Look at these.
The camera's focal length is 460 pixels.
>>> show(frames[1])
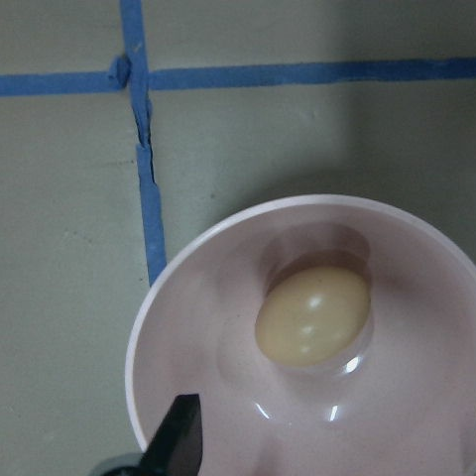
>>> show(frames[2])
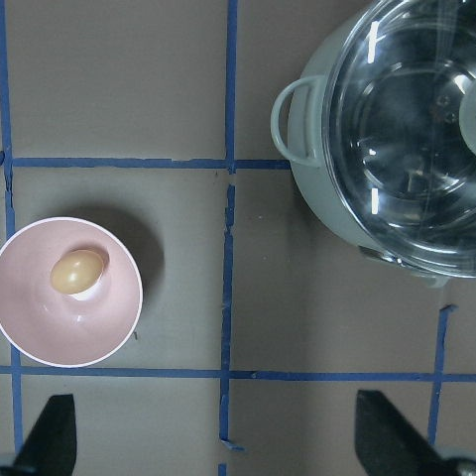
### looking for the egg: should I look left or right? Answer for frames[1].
right

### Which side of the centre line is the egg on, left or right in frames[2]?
left

